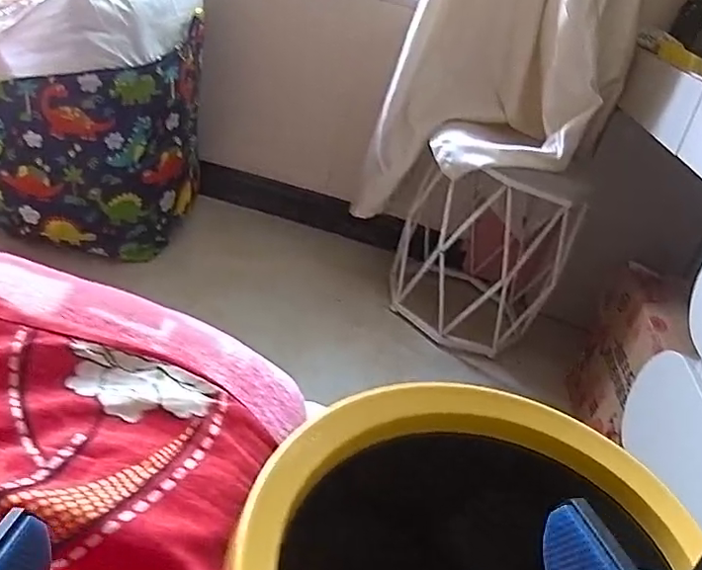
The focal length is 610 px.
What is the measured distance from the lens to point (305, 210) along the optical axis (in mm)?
1540

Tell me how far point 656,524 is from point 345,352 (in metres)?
0.919

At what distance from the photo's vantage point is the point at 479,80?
3.963ft

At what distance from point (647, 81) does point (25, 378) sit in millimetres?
1195

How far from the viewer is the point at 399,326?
1322mm

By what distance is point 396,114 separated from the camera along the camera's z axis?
1.215 meters

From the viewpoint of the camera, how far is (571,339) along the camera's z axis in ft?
4.814

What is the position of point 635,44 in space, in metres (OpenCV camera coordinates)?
(0.595, -0.507, 1.099)

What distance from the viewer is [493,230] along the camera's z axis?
137.3 centimetres

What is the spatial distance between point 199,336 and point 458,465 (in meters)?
0.174

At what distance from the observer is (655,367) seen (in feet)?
2.645

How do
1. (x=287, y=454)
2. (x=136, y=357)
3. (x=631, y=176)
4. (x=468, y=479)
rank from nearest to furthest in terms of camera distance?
(x=287, y=454)
(x=136, y=357)
(x=468, y=479)
(x=631, y=176)

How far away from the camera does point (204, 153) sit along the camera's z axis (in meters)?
1.486

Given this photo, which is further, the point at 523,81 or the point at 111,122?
the point at 523,81

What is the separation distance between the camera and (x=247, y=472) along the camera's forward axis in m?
0.287

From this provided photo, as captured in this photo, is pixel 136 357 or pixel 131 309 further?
pixel 131 309

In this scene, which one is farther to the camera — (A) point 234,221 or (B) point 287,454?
(A) point 234,221

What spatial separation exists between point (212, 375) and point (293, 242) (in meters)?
1.161

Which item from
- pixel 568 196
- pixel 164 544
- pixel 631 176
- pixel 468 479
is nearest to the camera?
pixel 164 544

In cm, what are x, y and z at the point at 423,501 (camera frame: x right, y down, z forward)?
(4.5, 12.6, 34.2)

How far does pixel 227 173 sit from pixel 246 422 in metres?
1.270

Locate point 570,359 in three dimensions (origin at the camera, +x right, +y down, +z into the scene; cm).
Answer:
(53.2, 16.8, 140.2)

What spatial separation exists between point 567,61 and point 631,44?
0.188 m
